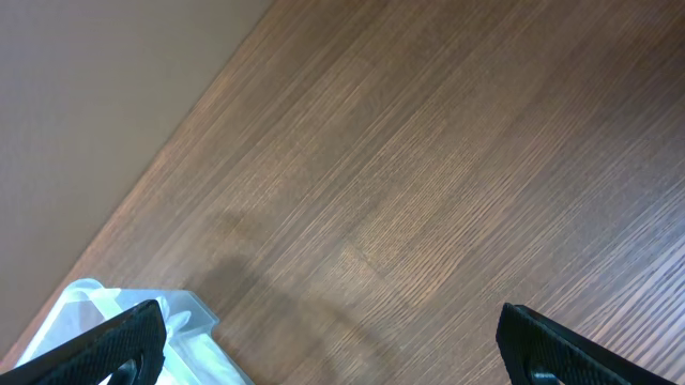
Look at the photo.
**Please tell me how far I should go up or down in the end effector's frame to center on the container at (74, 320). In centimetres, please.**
It's 17.5 centimetres down.

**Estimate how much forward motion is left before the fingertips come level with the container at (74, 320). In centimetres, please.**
17.2 centimetres more.

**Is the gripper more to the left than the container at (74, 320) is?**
nope

